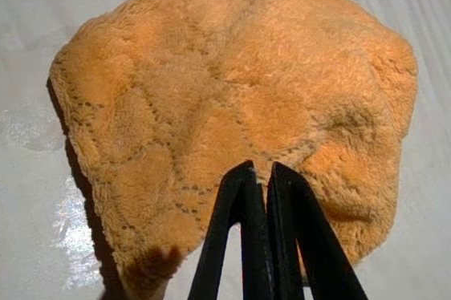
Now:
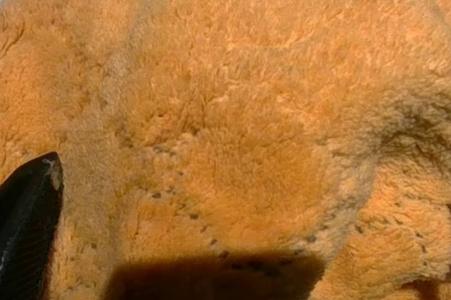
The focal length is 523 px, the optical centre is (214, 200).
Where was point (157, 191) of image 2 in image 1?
[224, 104]
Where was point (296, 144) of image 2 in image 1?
[297, 105]
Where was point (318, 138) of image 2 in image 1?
[308, 106]
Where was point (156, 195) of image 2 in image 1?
[223, 106]
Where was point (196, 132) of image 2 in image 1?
[252, 85]
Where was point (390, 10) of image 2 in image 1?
[353, 64]
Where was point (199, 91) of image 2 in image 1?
[260, 67]
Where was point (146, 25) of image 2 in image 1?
[242, 29]
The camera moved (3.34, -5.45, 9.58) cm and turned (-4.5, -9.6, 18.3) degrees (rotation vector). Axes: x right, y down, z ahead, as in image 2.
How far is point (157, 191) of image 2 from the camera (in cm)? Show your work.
In image 1: (224, 104)
Lens distortion: small
Without the rotation = (224, 104) rotated by (4.5, 9.6, -18.3) degrees = (274, 48)
Shift in y = 48 - 191 = -143 px
Pixels from centre = 48 - 200 = -152 px
Depth = (focal length * move down - pixels from centre * move ahead) / shift = (523 * (-5.45) - (-152) * 9.58) / (-143) = (-2850.35 - (-1456.16)) / (-143) = -1394.19 / (-143) = 9.7 cm
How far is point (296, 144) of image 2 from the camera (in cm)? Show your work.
In image 1: (297, 105)
Lens distortion: small
Without the rotation = (297, 105) rotated by (4.5, 9.6, -18.3) degrees = (348, 21)
Shift in y = 21 - 144 = -123 px
Pixels from centre = 21 - 200 = -179 px
Depth = (focal length * move down - pixels from centre * move ahead) / shift = (523 * (-5.45) - (-179) * 9.58) / (-123) = (-2850.35 - (-1714.82)) / (-123) = -1135.53 / (-123) = 9.2 cm
